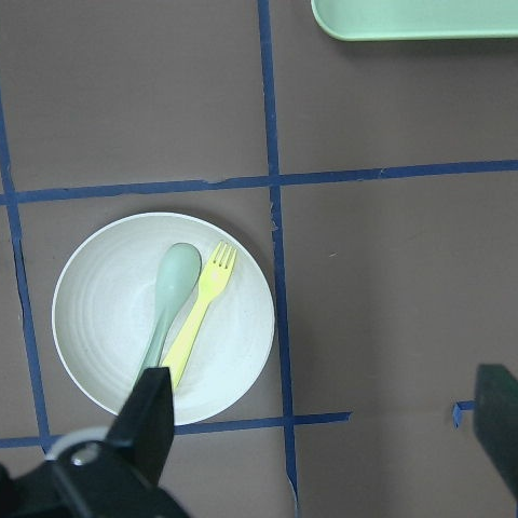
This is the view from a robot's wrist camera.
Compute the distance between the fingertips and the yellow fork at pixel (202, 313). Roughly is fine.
32 cm
